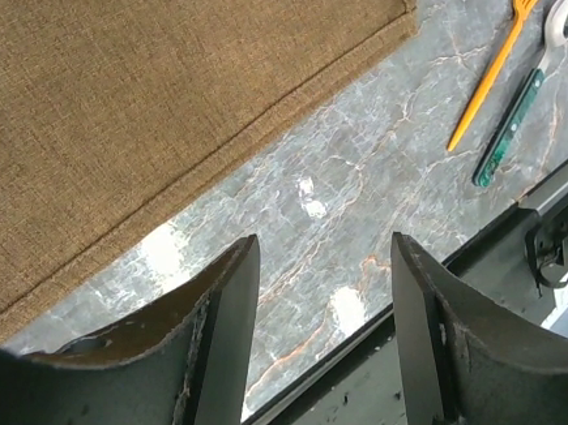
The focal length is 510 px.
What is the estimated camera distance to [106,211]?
227 millimetres

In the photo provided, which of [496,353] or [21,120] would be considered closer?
[496,353]

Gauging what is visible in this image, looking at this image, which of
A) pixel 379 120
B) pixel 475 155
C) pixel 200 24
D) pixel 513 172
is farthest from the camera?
pixel 513 172

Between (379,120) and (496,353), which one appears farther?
(379,120)

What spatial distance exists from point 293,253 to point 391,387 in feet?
0.46

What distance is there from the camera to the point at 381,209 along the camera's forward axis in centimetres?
32.9

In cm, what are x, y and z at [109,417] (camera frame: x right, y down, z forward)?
(-1.8, 2.1, 5.4)

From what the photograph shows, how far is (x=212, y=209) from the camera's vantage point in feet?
0.85

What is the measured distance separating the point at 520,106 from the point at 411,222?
14.1cm

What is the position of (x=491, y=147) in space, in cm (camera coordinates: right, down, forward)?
(16.2, -5.0, 38.5)

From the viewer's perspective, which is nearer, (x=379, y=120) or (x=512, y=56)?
(x=379, y=120)

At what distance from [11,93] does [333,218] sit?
0.18m

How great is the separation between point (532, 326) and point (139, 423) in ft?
0.20

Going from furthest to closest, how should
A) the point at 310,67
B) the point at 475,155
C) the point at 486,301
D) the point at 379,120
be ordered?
1. the point at 475,155
2. the point at 379,120
3. the point at 310,67
4. the point at 486,301

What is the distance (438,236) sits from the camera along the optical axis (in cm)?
36.8

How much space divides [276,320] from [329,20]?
0.564 ft

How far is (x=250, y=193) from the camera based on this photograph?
0.27m

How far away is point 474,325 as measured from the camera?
0.08 m

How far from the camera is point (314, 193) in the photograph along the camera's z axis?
295mm

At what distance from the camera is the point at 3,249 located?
209 millimetres

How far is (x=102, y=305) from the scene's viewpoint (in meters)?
0.24

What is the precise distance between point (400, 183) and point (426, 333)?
0.814 ft

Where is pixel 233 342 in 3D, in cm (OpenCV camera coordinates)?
(-1.0, 2.7, 11.0)
